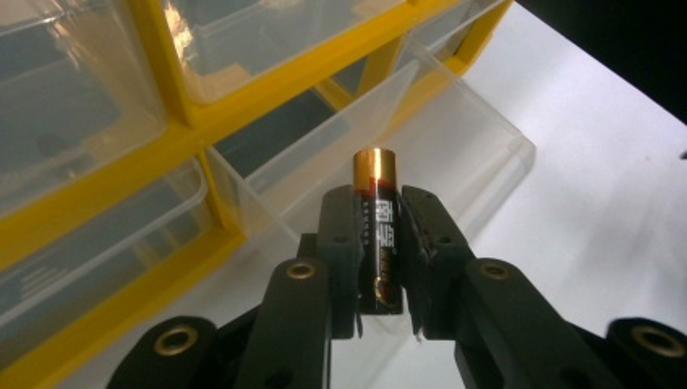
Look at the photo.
Which of the surface at 47,316 or the surface at 221,49 is the shorter distance from the camera?
the surface at 221,49

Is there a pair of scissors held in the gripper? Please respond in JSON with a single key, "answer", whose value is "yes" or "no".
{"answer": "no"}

For this image, determine the depth of the surface at 227,227. In inches, please.
7.8 in

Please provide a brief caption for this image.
Gripper holding a battery above an open clear drawer

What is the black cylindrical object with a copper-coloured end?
It is a battery.

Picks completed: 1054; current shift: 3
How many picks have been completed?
A total of 1054 picks have been completed.

How far is the battery at 378,226 from me, looking through this camera, in inches?
3.4 in

